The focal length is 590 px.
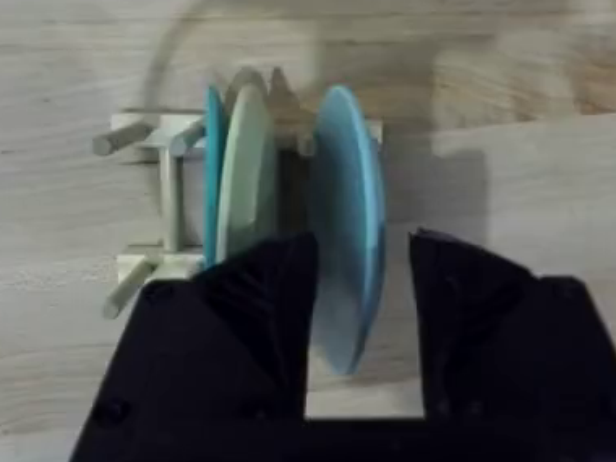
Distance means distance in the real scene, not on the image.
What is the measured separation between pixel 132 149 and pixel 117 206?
3.0 cm

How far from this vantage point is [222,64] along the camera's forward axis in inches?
11.47

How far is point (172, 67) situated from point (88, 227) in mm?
91

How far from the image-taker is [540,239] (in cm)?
31.4

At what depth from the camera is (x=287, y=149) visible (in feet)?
0.98

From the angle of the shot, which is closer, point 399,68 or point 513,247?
point 399,68

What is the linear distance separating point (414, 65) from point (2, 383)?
0.27 metres

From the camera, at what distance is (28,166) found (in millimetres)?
302

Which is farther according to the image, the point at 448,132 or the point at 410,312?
the point at 410,312

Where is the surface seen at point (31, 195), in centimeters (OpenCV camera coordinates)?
(-13.6, -1.8, 30.5)

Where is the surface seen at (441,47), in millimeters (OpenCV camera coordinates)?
(67, -92, 290)

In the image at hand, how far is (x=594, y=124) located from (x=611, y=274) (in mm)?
86

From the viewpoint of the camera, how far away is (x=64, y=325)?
32.1cm

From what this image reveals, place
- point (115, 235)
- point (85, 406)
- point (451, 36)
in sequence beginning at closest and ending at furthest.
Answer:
point (451, 36) < point (115, 235) < point (85, 406)

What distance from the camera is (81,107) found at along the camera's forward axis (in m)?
0.29

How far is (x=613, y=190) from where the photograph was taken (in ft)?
1.01

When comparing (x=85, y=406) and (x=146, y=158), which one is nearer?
(x=146, y=158)

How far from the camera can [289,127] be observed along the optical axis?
298 mm

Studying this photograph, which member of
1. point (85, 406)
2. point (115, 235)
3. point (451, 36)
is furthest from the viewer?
point (85, 406)

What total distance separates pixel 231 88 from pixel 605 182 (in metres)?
0.20

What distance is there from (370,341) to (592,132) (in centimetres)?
16.4

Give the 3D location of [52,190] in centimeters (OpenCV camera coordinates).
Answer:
(-12.6, -2.0, 30.5)

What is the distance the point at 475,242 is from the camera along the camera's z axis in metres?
0.31
